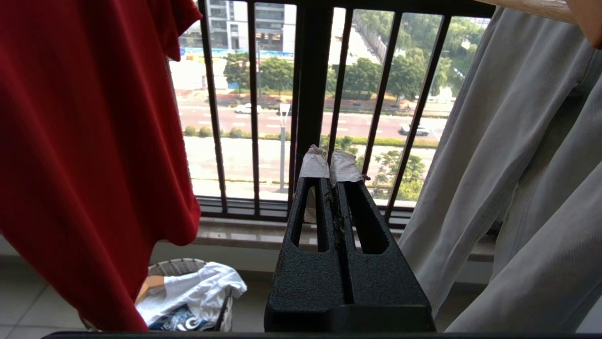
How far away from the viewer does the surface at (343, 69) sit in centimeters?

Looks like 91.2 cm.

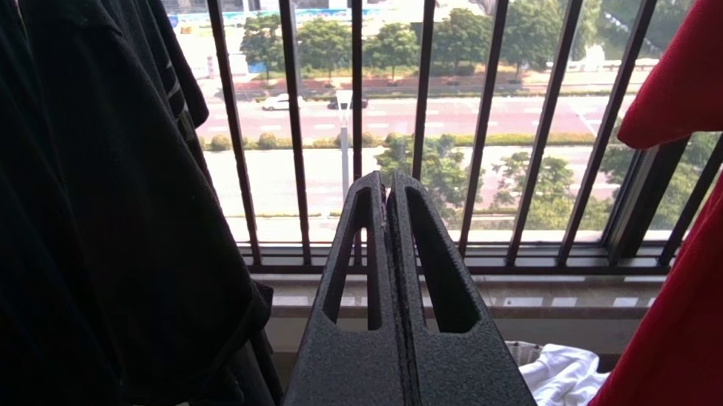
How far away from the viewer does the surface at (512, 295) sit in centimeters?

Looks like 124.0 cm.

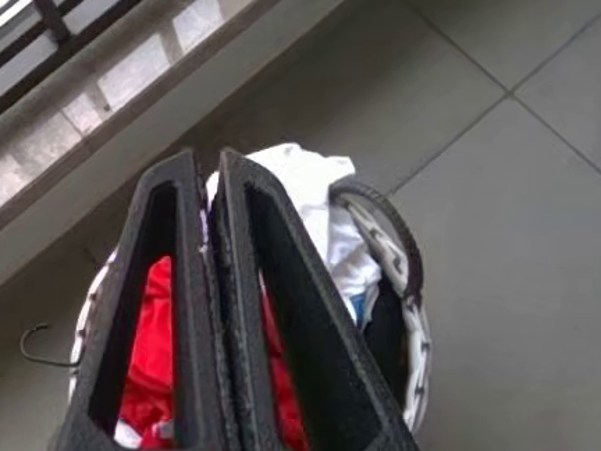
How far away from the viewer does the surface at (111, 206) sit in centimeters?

Looks like 130.2 cm.

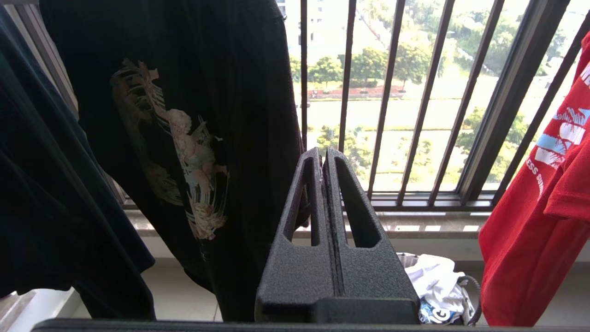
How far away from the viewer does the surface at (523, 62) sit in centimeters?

Looks like 91.0 cm.

